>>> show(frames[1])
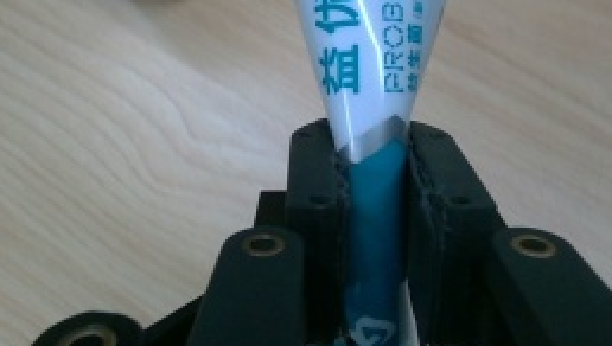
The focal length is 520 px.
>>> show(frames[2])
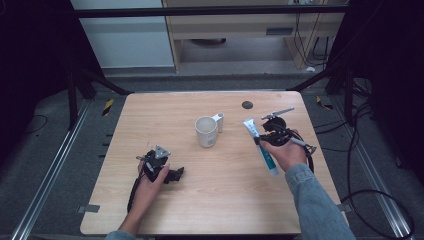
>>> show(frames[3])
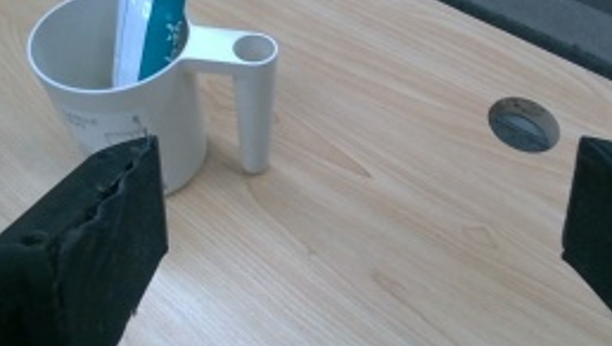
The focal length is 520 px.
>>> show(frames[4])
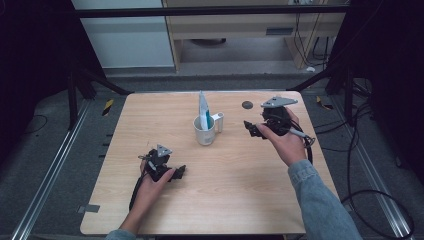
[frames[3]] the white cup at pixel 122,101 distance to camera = 0.229 m.
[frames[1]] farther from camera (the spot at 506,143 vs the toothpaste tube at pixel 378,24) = The spot at 506,143.
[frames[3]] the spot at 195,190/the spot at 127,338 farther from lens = The spot at 195,190.
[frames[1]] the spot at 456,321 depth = 0.079 m.
